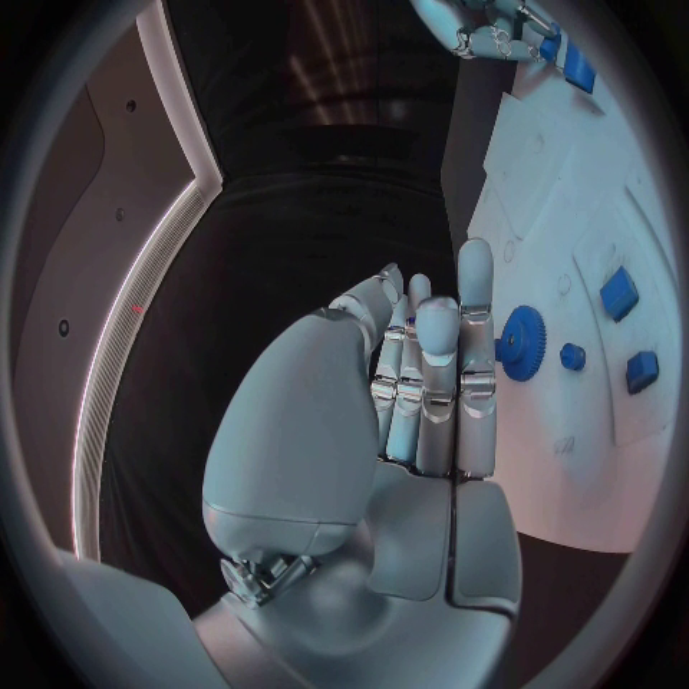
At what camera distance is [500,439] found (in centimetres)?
17.0

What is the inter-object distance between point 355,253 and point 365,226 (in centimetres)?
15.6

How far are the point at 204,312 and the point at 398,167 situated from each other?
1346mm

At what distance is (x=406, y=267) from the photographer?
30.87 inches

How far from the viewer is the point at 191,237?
3.602 feet

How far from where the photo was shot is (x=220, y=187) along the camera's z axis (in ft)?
4.22

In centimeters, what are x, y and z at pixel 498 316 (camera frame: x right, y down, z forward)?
(19.1, -2.8, 20.1)

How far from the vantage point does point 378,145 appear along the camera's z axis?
0.98m

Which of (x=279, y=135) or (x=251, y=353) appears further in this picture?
(x=279, y=135)

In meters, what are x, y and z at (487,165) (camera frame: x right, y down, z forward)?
(0.212, -0.216, 0.201)

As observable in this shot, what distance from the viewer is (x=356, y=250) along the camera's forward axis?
837mm

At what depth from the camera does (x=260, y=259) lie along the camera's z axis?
89.4cm

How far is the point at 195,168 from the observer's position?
3.485 ft

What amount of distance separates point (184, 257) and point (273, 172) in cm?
81.8

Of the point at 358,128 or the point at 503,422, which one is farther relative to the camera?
the point at 358,128

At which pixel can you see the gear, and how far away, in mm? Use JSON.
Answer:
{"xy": [520, 345], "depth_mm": 136}

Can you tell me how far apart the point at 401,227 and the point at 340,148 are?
691 millimetres

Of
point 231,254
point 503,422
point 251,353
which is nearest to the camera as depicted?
point 503,422
